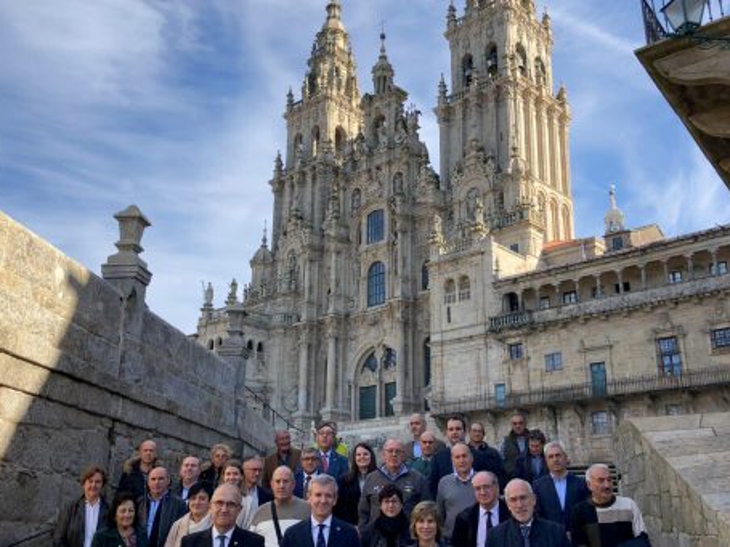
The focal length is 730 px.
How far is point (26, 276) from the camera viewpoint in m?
6.85

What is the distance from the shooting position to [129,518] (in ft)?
19.0

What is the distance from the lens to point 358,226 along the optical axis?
50.7 m

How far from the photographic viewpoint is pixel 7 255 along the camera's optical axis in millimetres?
6573

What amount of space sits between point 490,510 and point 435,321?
1267 inches

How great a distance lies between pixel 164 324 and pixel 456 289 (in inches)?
1121

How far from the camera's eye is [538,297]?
34629 millimetres

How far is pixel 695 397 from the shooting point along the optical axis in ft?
92.3

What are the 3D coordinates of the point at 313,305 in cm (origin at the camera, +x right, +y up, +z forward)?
(-349, -218, 4973)

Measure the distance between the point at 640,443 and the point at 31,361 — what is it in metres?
5.82

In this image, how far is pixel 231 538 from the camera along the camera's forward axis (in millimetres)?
4827

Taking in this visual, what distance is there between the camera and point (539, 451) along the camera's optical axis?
7.74 m

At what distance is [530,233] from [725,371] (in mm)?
13564

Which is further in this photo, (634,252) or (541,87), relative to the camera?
(541,87)

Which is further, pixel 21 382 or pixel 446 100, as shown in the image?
pixel 446 100

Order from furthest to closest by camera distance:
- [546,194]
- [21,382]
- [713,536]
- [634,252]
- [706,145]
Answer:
1. [546,194]
2. [634,252]
3. [706,145]
4. [21,382]
5. [713,536]

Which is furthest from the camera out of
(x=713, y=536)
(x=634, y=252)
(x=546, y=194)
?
(x=546, y=194)

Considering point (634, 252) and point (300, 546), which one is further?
point (634, 252)

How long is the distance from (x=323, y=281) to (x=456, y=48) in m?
18.0

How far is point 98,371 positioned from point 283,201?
4946cm

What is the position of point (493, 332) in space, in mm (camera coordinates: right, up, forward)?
(6086, -2813, 34636)

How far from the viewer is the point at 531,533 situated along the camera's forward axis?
4.87 m

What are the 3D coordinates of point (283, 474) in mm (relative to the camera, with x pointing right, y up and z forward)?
(-641, -1571, 5729)
